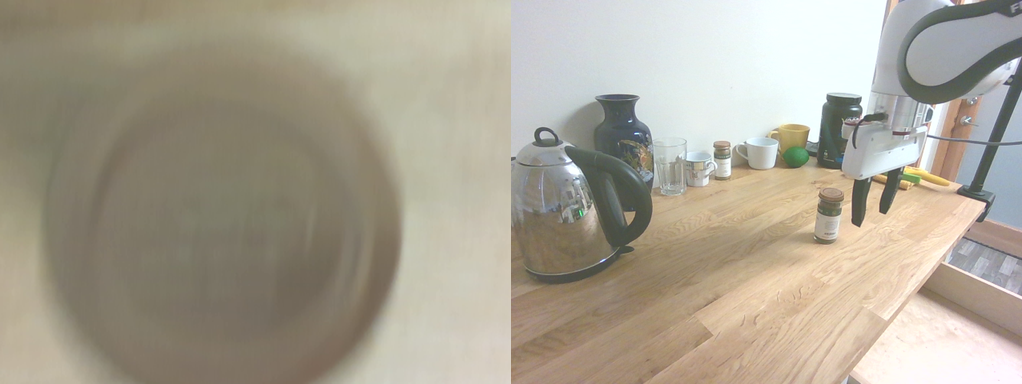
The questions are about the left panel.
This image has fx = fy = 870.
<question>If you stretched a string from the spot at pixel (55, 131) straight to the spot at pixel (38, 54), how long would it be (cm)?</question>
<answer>My estimate is 2.0 cm.</answer>
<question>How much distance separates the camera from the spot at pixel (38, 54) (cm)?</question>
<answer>22.1 cm or so.</answer>
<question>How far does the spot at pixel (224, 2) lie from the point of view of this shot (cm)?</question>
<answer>It's 22.2 cm away.</answer>
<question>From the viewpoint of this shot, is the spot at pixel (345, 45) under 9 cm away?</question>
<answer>No.</answer>
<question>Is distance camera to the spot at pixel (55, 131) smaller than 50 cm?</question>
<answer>Yes.</answer>
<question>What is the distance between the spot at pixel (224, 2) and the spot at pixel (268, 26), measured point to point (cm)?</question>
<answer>My estimate is 1.3 cm.</answer>
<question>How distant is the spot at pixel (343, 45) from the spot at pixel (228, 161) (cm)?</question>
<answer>Approximately 4.0 cm.</answer>
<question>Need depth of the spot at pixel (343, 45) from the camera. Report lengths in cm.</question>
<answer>That's 22.1 cm.</answer>
